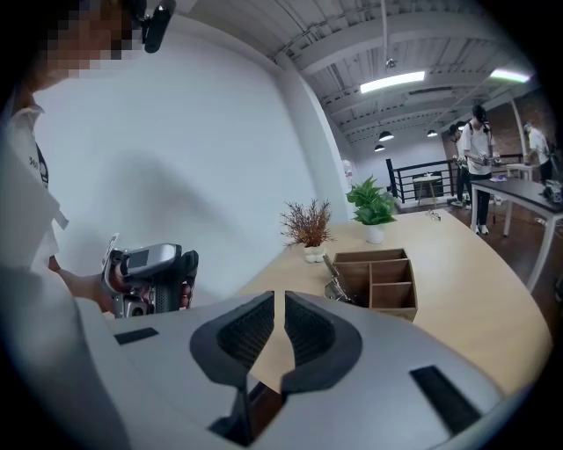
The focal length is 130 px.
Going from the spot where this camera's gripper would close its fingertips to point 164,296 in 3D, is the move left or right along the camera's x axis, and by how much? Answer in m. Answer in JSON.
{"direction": "left", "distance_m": 0.134}

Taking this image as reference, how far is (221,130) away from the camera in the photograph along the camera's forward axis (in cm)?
55.0

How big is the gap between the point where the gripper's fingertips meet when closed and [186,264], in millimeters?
110

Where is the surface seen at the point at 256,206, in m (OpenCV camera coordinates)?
(-0.127, -0.104, 0.696)

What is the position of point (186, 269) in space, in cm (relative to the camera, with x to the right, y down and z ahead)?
(-11.2, 5.2, 13.6)

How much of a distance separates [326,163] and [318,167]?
0.340ft

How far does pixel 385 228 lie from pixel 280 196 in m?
0.661

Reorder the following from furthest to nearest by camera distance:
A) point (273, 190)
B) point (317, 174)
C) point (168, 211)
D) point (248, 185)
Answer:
point (317, 174)
point (273, 190)
point (248, 185)
point (168, 211)

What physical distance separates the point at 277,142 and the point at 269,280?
95.4cm

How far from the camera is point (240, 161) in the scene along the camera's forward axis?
2.092 feet

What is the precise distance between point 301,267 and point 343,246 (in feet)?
0.771

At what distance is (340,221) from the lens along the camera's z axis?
4.636 ft

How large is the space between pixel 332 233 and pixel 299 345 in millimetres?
795

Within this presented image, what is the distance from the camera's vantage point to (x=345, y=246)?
0.607 meters

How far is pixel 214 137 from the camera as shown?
1.705 ft

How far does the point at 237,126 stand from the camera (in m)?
0.637

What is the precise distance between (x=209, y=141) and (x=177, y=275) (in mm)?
611

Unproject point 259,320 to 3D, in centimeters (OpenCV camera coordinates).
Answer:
(-1.5, 7.0, 8.5)

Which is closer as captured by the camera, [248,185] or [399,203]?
[248,185]

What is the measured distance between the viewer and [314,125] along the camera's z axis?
3.899 ft

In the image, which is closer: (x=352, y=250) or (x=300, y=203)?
(x=352, y=250)

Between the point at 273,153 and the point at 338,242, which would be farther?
the point at 273,153

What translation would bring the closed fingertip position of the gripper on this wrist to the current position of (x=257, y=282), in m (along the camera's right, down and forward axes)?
(-0.096, 0.203, 0.460)

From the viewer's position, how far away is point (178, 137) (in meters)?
0.389

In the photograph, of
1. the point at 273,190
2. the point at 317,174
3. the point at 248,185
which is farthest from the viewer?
the point at 317,174

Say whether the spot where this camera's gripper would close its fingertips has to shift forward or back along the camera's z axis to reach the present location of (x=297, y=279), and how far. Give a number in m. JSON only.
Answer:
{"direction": "forward", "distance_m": 0.391}

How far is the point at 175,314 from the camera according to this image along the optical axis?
0.058 m
